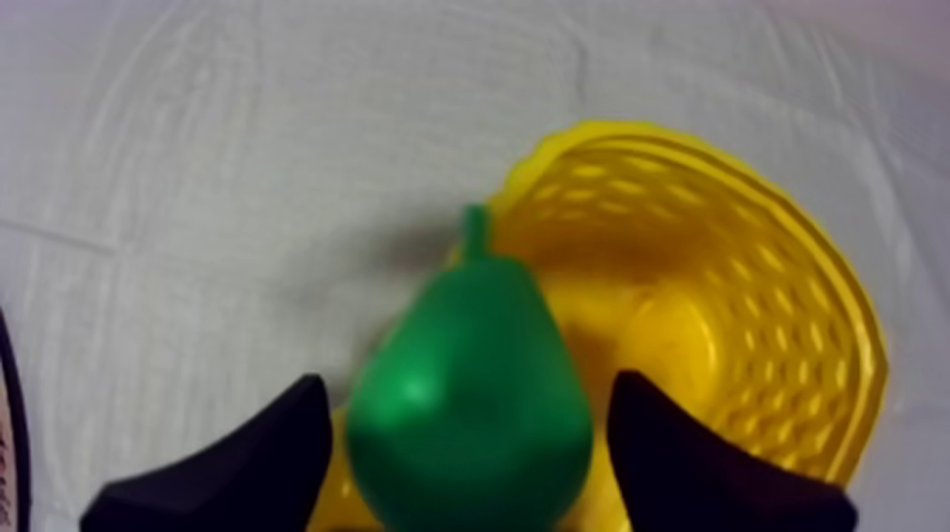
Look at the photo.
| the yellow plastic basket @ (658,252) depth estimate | 9.8 inches |
